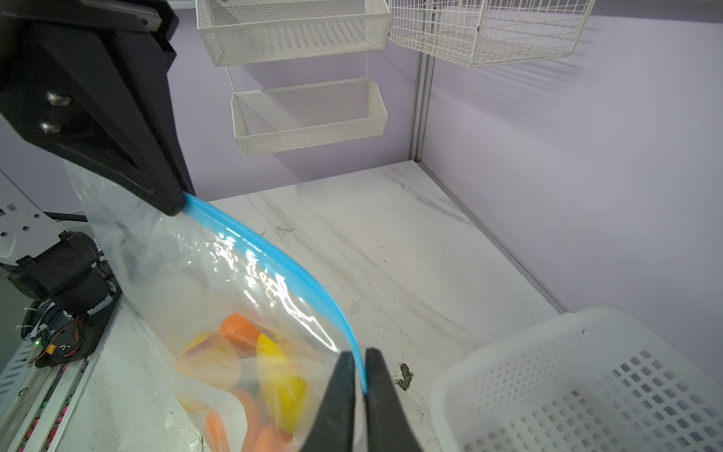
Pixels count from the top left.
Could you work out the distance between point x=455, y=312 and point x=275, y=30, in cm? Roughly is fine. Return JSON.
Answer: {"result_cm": 54}
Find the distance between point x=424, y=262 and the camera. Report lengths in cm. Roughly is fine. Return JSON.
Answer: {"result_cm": 50}
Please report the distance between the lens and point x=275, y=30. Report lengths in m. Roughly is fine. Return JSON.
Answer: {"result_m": 0.44}
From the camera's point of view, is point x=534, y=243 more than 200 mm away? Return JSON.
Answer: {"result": true}
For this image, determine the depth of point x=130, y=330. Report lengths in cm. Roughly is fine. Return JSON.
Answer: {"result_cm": 42}
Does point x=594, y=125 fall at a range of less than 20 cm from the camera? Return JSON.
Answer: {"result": false}
